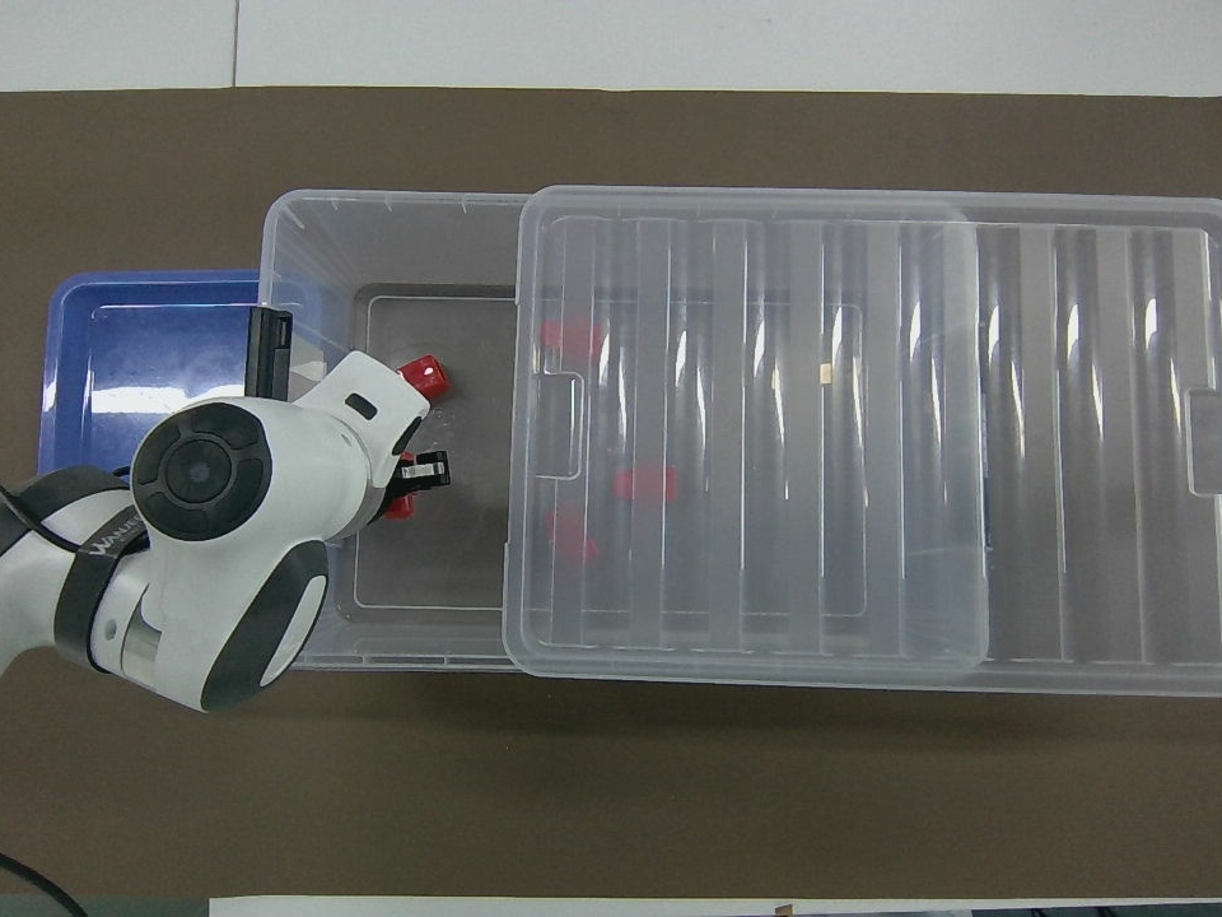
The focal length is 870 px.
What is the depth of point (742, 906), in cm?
81.1
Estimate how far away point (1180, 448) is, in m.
0.677
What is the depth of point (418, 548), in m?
0.844
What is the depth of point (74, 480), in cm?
49.0
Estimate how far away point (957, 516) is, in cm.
67.6
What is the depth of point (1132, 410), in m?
0.674
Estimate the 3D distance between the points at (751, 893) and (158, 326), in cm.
79.6
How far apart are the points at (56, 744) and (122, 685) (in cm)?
7.7
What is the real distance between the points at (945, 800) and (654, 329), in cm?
52.2
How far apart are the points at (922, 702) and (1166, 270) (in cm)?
43.1
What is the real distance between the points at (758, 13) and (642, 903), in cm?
89.6
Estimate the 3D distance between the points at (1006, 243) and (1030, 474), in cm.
18.6
